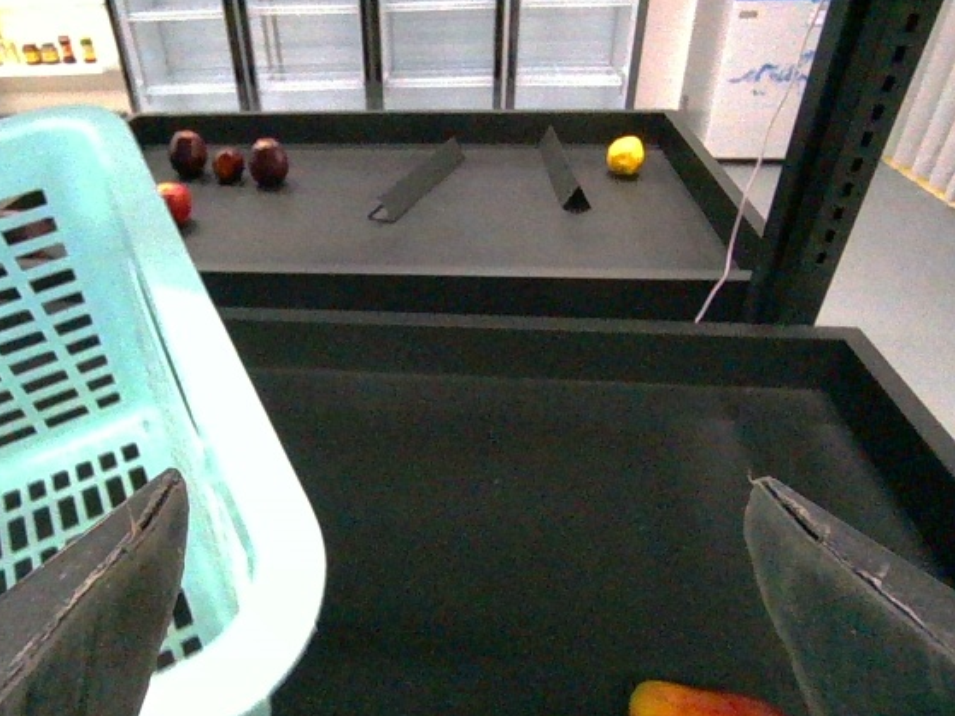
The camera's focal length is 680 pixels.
<question>What move in the plane at right angles to the fingers makes the tool tip face the red-orange oblong fruit at column 673, row 715 head-on? Report lengths in inches. Number only. Use signs: + is right and down.</question>
<answer>[+6.4, +14.0]</answer>
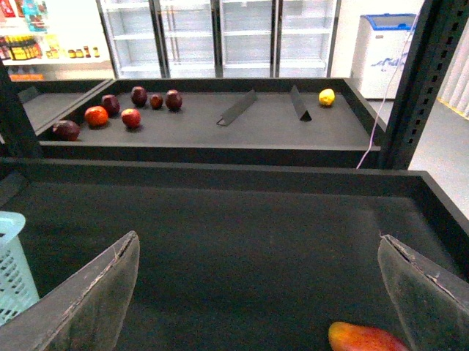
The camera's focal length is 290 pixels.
<question>What move in the plane at right angles to the fingers makes the tool tip face the orange-red fruit at column 347, row 336 head-on? Report lengths in inches. Number only. Count right and down as positive.</question>
<answer>[+6.4, +14.0]</answer>
